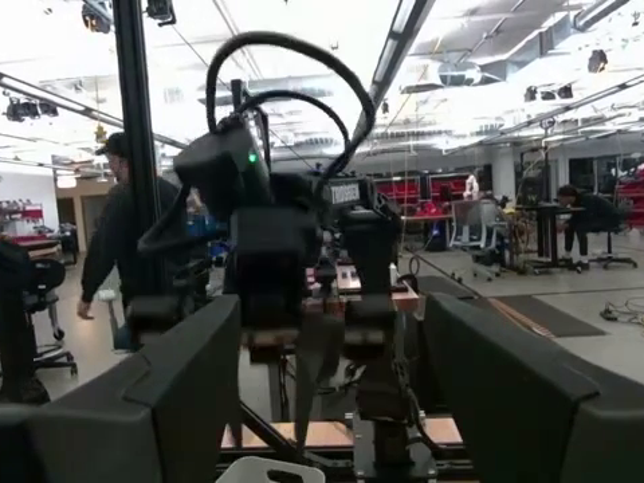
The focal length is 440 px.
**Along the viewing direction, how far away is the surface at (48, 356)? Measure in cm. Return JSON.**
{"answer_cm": 327.4}

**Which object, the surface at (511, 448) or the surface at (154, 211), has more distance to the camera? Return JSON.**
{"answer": "surface at (154, 211)"}

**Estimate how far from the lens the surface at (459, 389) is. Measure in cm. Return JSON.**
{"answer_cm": 9.1}

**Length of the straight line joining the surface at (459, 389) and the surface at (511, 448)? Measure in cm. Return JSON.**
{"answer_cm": 1.8}

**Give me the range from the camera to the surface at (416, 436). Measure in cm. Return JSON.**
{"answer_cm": 74.4}

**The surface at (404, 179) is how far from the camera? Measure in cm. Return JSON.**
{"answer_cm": 561.5}

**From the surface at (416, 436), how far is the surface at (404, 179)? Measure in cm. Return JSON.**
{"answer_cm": 508.3}

